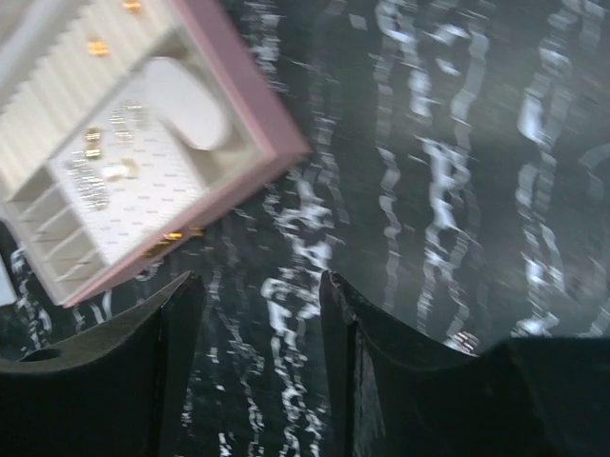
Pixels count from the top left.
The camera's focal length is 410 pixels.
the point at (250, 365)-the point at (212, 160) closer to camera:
The point at (212, 160)
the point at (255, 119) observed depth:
24.9 cm
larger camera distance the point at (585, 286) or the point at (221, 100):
The point at (585, 286)
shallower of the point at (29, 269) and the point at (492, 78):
The point at (492, 78)
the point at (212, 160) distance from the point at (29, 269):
32.8 cm
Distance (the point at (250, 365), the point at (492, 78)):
30.2 cm
